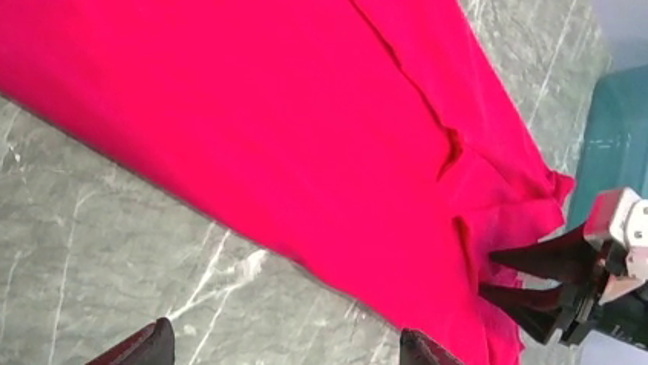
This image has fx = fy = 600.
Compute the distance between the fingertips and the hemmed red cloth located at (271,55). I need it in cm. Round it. 22 cm
